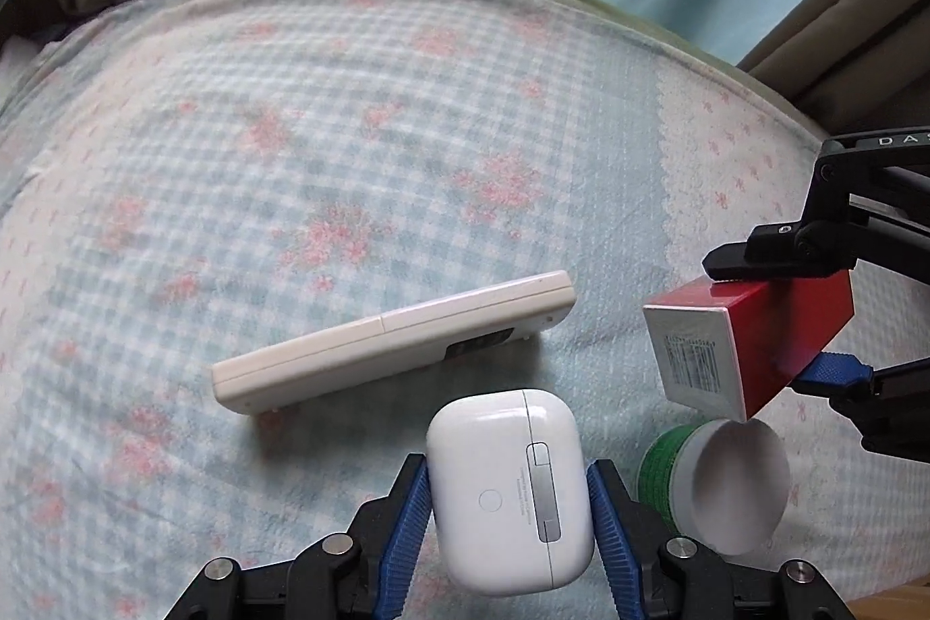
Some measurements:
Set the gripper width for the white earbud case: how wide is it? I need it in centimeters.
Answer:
4.2 centimeters
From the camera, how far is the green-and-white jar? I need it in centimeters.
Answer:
18.1 centimeters
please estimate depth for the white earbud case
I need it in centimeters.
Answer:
10.4 centimeters
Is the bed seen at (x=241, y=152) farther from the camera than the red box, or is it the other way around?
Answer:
the bed
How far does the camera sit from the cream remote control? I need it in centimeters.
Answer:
16.1 centimeters
